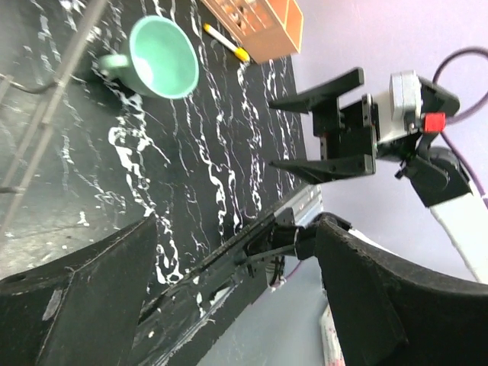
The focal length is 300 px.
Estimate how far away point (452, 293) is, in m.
0.05
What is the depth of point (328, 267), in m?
0.13
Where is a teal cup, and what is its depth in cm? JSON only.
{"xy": [155, 64], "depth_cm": 36.7}
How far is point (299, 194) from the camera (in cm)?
73.7
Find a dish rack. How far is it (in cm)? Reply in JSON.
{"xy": [267, 27], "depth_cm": 49.7}
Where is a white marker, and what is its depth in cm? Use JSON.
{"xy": [239, 52], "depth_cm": 52.6}
